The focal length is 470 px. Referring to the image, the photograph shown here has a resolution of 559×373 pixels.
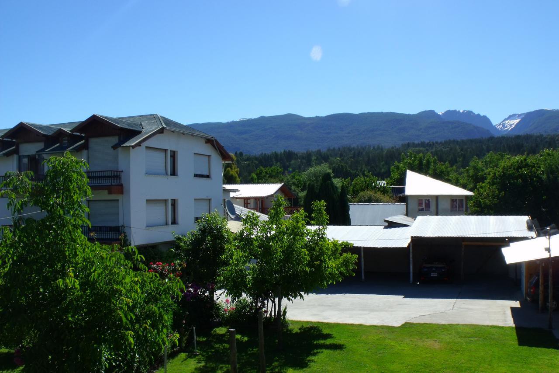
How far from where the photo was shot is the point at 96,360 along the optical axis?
595 centimetres

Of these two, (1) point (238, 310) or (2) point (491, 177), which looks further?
(2) point (491, 177)

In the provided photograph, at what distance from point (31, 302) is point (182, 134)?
896 inches

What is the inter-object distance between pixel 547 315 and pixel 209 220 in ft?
41.0

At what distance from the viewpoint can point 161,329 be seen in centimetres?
686

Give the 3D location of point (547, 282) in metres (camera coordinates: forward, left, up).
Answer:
(17.58, -10.11, -3.62)

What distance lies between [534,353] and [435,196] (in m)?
34.4

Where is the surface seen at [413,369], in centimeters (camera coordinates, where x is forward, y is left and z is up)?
(1110, -319, -435)

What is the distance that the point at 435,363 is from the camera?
453 inches

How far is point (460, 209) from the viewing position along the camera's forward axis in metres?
46.0

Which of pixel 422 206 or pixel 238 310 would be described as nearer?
pixel 238 310

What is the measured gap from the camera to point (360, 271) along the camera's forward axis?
29.3 meters

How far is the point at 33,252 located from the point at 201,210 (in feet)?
78.8

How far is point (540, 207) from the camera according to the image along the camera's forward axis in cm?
4325

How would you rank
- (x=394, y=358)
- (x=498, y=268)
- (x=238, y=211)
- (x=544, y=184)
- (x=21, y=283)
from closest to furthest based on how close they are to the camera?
(x=21, y=283) → (x=394, y=358) → (x=498, y=268) → (x=238, y=211) → (x=544, y=184)

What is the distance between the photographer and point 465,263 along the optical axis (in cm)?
2800

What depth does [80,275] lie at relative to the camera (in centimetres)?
630

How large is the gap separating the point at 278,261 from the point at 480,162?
66.3m

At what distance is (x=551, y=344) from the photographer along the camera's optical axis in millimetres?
12844

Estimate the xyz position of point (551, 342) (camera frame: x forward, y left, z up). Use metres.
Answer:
(13.05, -7.62, -4.36)

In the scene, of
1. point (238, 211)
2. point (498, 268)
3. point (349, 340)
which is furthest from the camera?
point (238, 211)

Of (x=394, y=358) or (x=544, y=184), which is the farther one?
(x=544, y=184)

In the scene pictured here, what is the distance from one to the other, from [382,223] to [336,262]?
30.7 metres
